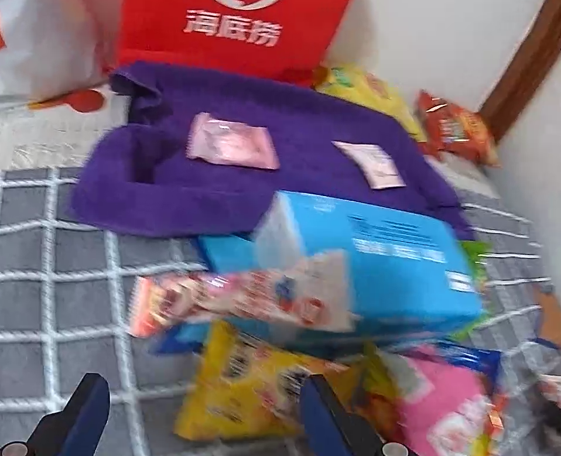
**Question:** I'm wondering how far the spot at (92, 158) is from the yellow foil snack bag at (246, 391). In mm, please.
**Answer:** 177 millimeters

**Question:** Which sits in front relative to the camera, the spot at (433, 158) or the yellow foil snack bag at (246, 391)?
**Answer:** the yellow foil snack bag at (246, 391)

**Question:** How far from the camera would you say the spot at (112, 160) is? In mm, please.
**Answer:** 214 millimeters

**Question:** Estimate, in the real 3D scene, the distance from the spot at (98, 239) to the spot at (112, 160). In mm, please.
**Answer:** 53 millimeters

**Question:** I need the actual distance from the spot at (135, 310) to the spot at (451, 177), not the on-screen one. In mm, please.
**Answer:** 473 millimeters

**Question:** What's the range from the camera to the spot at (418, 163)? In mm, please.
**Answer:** 402 millimeters

